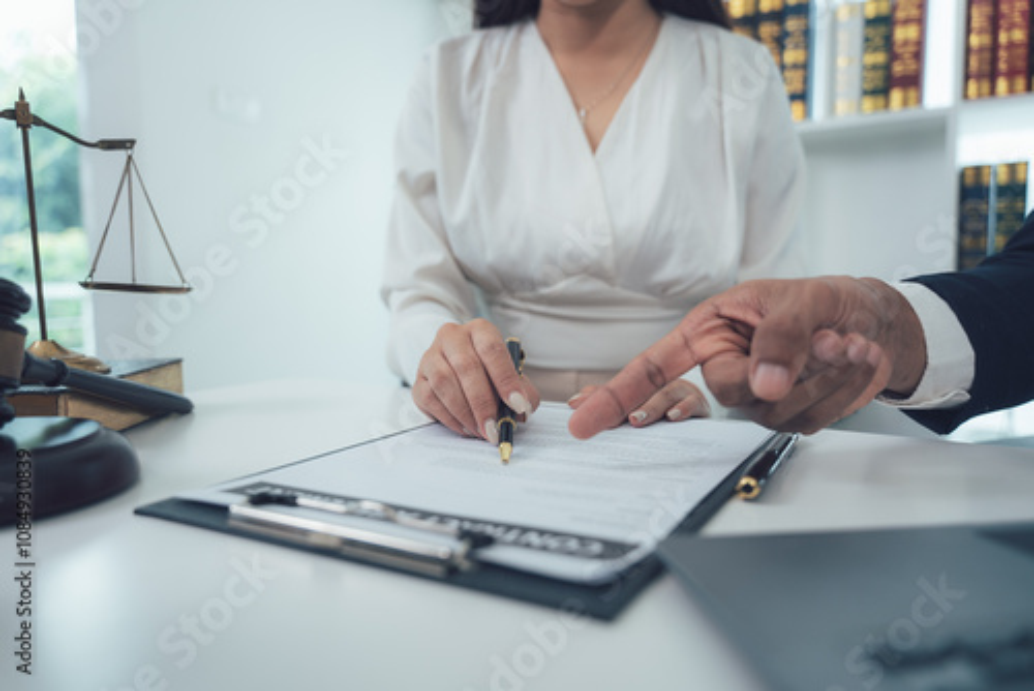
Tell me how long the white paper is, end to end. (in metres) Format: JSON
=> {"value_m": 0.318}
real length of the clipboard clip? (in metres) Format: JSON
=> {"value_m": 0.118}
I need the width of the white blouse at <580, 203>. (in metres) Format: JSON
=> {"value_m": 0.482}
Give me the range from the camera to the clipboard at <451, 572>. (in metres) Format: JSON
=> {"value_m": 0.364}
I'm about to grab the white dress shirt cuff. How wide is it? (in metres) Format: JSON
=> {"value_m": 0.077}
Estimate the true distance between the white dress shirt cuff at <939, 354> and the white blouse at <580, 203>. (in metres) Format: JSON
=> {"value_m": 0.459}
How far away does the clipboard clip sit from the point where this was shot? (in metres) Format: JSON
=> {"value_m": 0.382}
